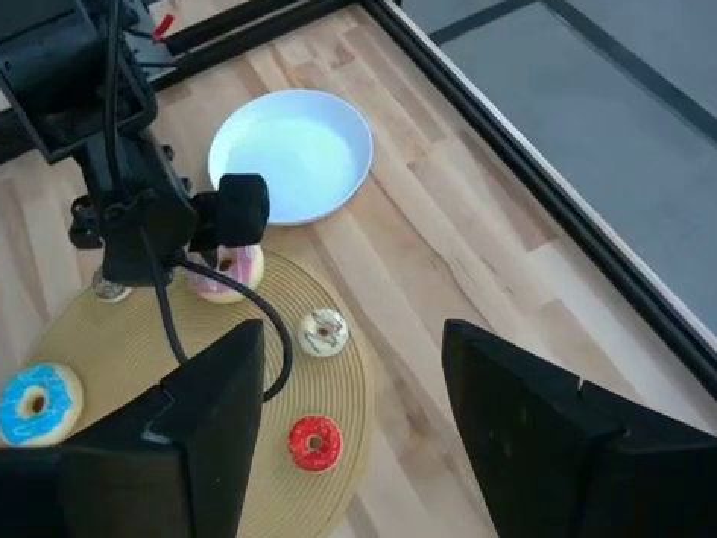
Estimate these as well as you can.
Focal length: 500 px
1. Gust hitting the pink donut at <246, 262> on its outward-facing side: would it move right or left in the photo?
right
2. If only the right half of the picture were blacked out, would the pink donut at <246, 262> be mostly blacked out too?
no
